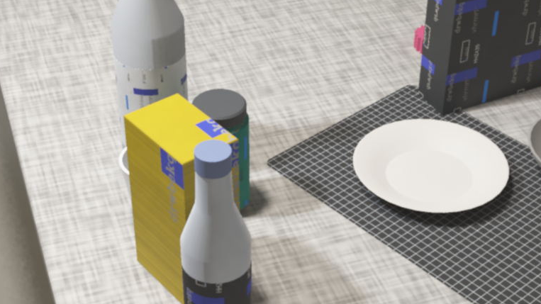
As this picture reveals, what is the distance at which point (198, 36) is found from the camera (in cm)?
145.3

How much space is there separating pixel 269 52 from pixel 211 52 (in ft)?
0.25

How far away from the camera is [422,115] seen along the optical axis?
130.2cm

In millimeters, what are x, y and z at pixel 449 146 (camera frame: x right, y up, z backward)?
(206, 7, -1237)

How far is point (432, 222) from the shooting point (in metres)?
1.14

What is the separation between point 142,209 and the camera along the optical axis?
1.03 metres

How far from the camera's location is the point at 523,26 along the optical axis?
128.0cm

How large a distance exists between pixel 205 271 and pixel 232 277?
2.4 cm

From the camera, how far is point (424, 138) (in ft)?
4.09

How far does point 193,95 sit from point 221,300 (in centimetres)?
47.2

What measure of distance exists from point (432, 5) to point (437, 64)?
7.2 centimetres

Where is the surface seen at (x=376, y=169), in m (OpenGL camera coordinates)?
(0.119, -0.019, -1.201)

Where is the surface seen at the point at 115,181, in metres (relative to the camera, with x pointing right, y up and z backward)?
(-0.173, -0.033, -1.196)

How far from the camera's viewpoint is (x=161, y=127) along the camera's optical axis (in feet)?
3.17

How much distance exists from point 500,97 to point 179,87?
0.43 meters

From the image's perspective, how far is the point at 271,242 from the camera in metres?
1.11

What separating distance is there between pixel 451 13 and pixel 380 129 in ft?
0.51

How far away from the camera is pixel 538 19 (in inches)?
50.58
